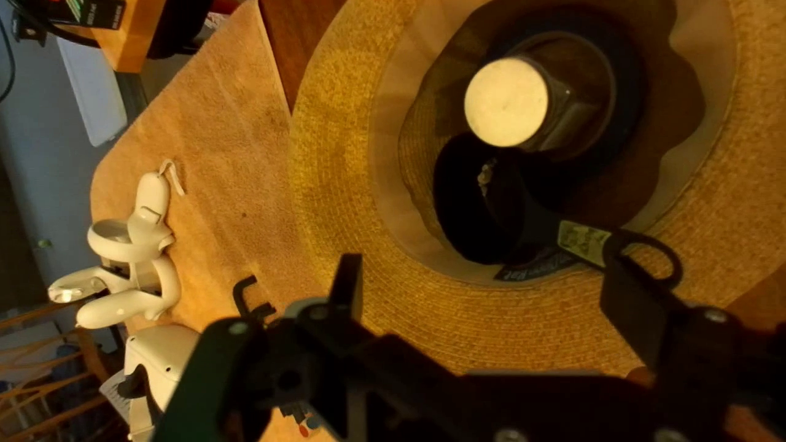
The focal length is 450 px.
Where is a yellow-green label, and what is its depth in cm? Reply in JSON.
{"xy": [583, 242], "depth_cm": 20.9}
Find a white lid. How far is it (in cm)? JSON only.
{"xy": [506, 103], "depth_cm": 22.0}
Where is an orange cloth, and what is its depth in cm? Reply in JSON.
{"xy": [227, 159], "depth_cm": 53.8}
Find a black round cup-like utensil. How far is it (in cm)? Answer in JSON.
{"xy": [469, 208], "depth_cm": 32.0}
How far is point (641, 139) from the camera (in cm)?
28.1
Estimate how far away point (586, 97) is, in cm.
25.8
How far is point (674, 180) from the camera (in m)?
0.197
